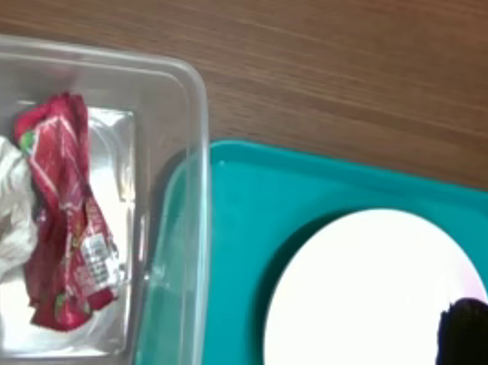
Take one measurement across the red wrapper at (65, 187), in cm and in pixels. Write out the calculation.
True size ≈ 13.3 cm
Edge pixels: (59, 96), (76, 327)
Apparent size = √((76 − 59)² + (327 − 96)²) = 232 px
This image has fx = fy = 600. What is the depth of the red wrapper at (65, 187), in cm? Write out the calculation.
Depth = focal length × true size ÷ apparent size = 600 × 13.3 ÷ 232 = 34.4 cm
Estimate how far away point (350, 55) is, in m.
0.469
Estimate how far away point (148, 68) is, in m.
0.311
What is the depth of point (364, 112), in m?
0.465
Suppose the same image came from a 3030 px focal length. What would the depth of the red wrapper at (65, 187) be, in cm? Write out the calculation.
Depth = focal length × true size ÷ apparent size = 3030 × 13.3 ÷ 232 = 173.7 cm
